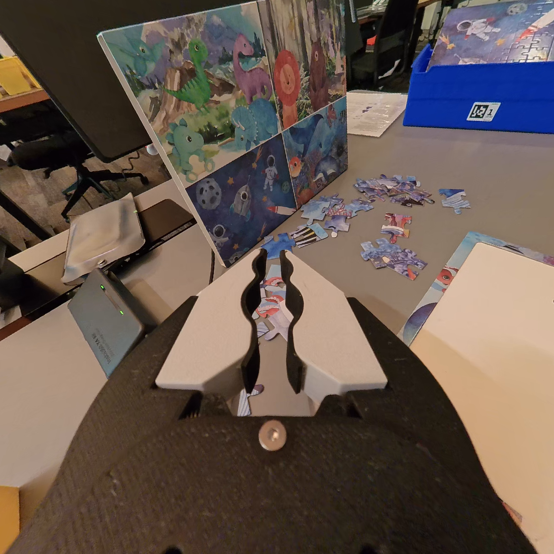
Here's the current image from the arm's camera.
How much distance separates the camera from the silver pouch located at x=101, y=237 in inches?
13.7in
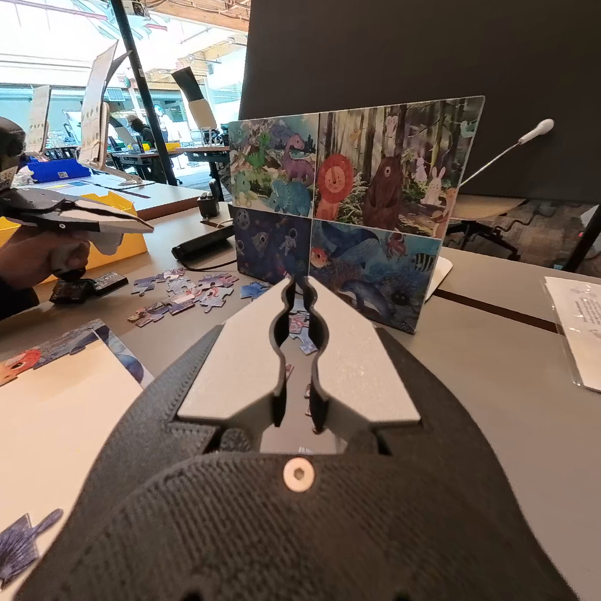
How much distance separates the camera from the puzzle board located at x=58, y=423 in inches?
8.8in
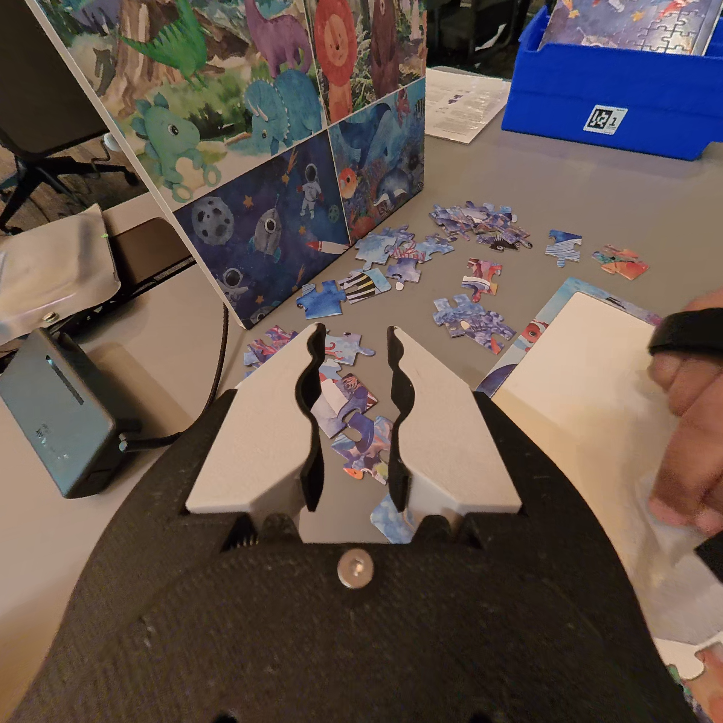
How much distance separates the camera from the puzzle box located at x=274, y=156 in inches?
9.0in
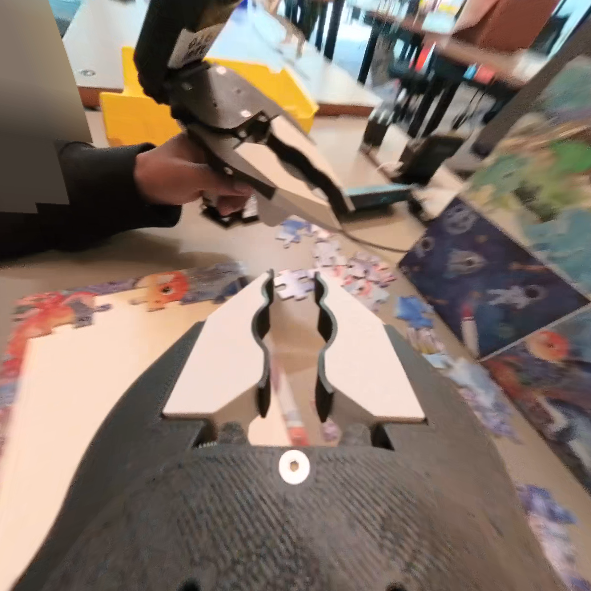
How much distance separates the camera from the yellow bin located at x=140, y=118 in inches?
12.8in
